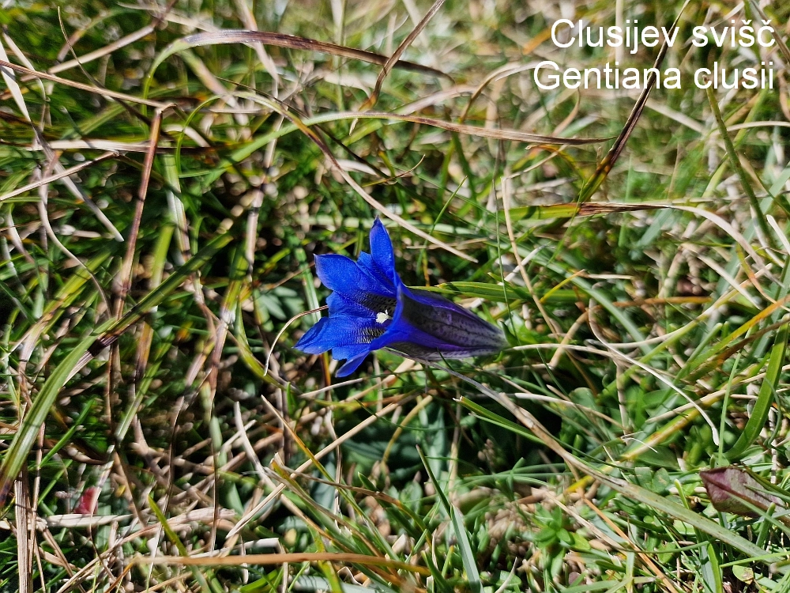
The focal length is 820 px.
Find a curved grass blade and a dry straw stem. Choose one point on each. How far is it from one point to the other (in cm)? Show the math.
Curved grass blade: pixel (280, 43), depth ≈ 22.3 cm
Dry straw stem: pixel (281, 559), depth ≈ 19.1 cm
Offset across the image ≈ 13.0 cm
Depth offset = 22.3 - 19.1 = 3.2 cm
Straight-line distance = √(offset across the image² + depth offset²) = √(13.0² + 3.2²) = 13.4 cm
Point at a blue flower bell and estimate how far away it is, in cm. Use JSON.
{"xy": [390, 314], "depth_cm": 22.3}
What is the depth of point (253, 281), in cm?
25.6
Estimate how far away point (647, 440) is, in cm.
21.4
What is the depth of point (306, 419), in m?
0.25
